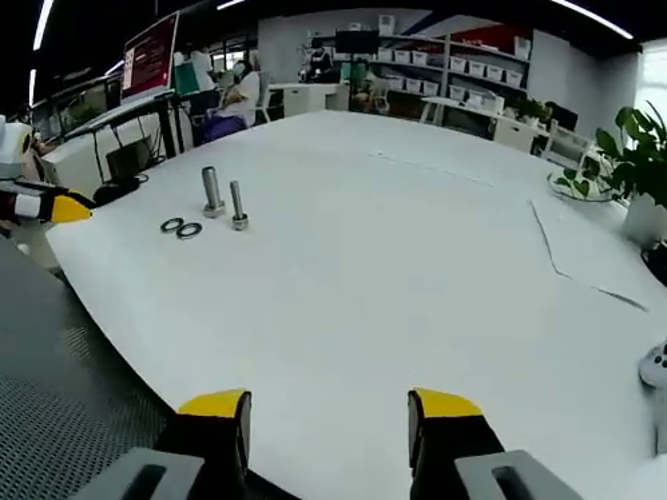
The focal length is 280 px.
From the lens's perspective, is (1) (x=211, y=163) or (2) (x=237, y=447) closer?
(2) (x=237, y=447)

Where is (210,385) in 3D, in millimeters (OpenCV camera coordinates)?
(-86, 95, 168)

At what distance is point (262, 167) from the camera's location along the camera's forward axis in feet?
1.699

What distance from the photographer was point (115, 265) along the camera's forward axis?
271mm

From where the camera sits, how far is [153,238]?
318 millimetres

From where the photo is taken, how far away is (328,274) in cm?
27.0

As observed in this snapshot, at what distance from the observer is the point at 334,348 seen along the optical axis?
0.201m

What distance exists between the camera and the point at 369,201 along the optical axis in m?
0.403

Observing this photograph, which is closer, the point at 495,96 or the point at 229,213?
the point at 229,213

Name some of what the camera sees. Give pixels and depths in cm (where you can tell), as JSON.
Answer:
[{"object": "studs", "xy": [213, 193], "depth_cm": 34.3}, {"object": "mesh chair", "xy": [34, 404]}]

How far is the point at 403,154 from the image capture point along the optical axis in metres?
0.614

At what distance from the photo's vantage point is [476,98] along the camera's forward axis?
267.6 centimetres

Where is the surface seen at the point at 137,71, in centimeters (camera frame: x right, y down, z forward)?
(-60.5, -58.5, 59.3)

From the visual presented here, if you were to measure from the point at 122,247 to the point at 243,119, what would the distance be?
89.91 inches

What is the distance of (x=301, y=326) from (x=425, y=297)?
0.116 metres

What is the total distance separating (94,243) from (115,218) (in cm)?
7.5

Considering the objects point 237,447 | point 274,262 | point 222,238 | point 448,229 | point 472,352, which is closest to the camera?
point 237,447

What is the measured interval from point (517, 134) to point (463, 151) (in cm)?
236.7
